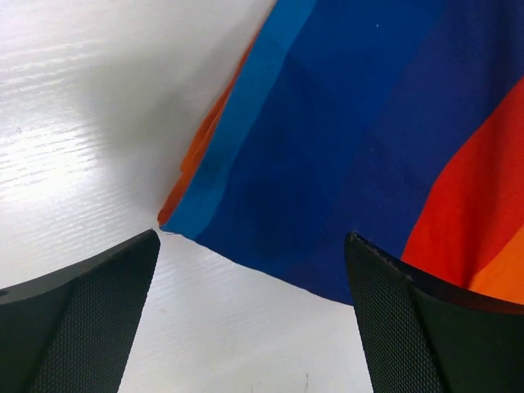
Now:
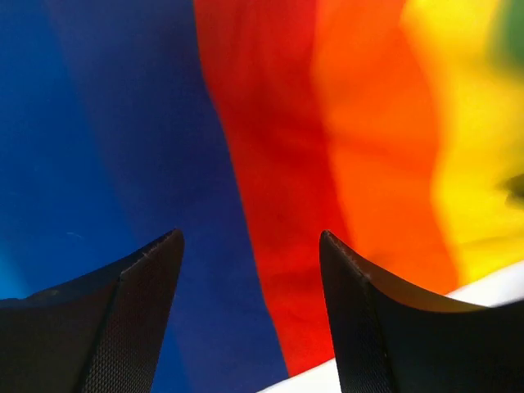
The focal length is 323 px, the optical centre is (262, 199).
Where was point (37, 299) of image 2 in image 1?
on the gripper
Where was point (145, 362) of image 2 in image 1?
on the gripper
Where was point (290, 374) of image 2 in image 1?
out of view
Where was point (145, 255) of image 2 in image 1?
on the gripper
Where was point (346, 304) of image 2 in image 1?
on the gripper
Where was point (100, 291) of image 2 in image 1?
on the gripper
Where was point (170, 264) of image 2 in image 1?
on the gripper
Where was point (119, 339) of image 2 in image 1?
on the gripper
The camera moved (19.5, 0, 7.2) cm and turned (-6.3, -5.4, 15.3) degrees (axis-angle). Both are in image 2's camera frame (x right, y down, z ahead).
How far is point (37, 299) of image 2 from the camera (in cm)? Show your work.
In image 1: it moves with the camera, so can't triangulate
Depth by eye ~ 7.1 cm
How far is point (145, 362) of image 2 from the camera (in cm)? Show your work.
In image 1: it moves with the camera, so can't triangulate
Depth by eye ~ 10.3 cm
